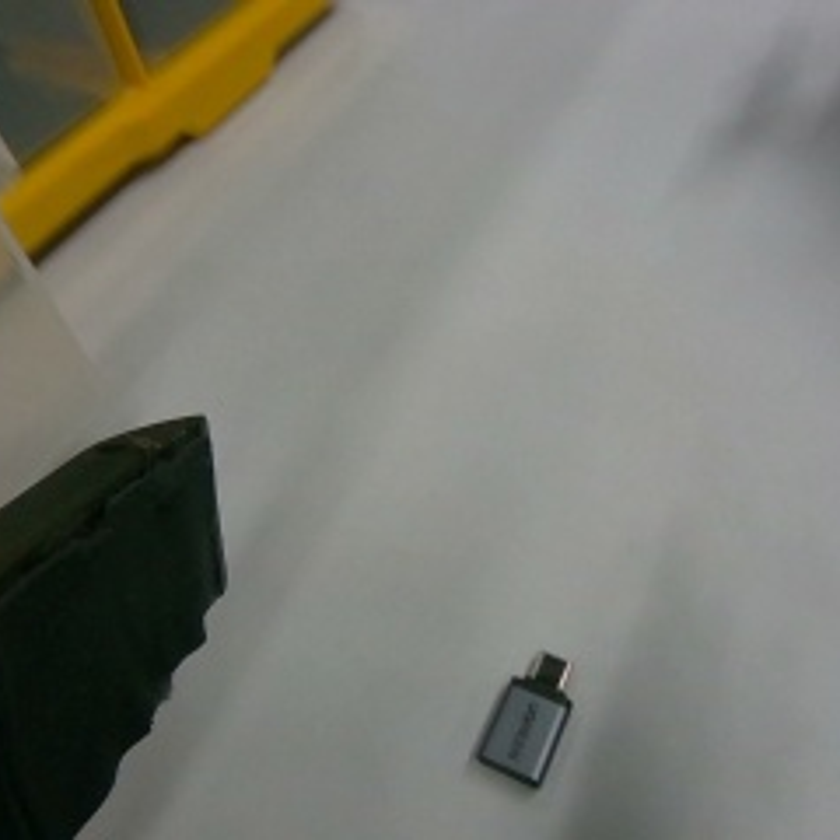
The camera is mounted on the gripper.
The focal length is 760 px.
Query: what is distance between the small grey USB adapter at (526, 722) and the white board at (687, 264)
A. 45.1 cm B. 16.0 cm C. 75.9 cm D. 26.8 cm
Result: B.
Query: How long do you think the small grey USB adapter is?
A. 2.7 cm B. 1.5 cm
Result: A.
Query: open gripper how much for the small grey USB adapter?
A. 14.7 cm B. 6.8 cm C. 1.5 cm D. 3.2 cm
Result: C.
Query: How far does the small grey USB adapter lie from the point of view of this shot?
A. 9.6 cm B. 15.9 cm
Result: B.
